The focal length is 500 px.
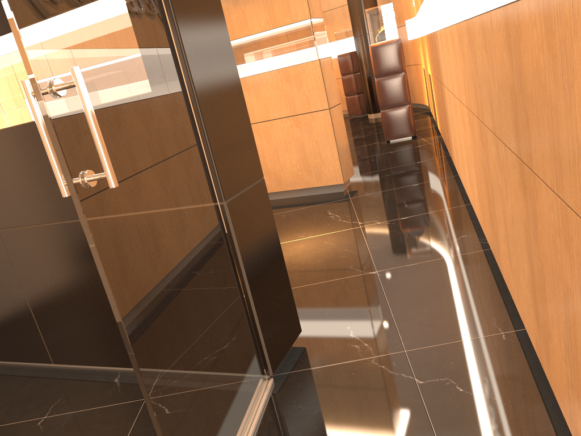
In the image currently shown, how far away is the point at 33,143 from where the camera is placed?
2.48 meters

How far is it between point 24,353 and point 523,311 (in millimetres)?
2875

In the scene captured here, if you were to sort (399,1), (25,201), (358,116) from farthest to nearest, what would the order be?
(358,116)
(399,1)
(25,201)

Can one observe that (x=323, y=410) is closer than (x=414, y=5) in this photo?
Yes

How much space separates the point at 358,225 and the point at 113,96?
3130 millimetres

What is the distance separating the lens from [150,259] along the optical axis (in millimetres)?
1589

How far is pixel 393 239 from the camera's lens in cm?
390

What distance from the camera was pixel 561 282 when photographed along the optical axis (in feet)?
4.72

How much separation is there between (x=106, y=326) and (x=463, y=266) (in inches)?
85.3

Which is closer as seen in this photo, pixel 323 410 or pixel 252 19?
pixel 323 410

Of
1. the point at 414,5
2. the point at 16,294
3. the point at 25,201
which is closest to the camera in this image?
the point at 25,201

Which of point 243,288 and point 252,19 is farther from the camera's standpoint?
point 252,19

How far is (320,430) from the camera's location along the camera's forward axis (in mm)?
2059

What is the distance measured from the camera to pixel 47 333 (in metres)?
2.97

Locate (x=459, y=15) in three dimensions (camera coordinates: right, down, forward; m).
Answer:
(0.97, -1.16, 2.87)

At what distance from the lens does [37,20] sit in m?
1.25

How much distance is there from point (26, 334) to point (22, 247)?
0.61 m

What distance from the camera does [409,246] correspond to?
3696 mm

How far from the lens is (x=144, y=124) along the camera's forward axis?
5.51ft

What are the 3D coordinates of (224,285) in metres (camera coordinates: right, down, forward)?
(-0.27, 0.28, 2.11)

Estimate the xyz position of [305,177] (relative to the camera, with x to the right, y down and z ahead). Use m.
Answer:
(0.17, -0.46, 5.72)

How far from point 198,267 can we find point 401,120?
21.0 ft

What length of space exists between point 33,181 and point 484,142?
233cm
